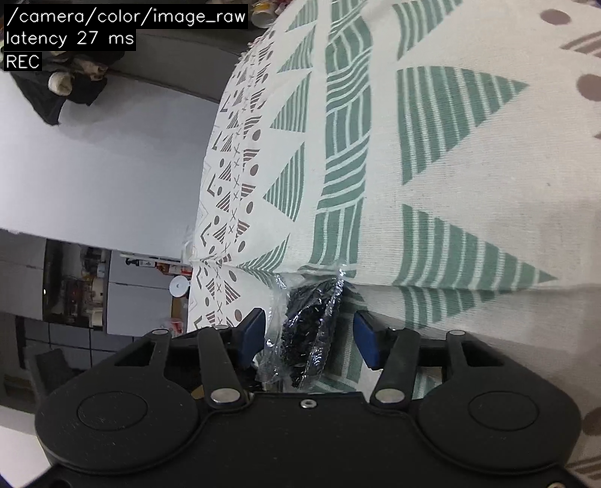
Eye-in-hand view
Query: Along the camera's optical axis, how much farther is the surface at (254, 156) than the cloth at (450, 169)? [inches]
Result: 8.1
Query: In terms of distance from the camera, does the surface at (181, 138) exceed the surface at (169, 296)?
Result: Nope
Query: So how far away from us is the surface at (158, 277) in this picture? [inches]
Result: 88.4
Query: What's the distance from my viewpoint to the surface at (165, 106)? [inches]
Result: 47.7
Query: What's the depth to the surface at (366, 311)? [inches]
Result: 5.4
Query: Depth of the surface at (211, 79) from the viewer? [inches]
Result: 46.5
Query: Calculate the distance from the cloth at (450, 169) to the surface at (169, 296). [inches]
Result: 103.1
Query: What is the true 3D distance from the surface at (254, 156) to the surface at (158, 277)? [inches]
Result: 92.4
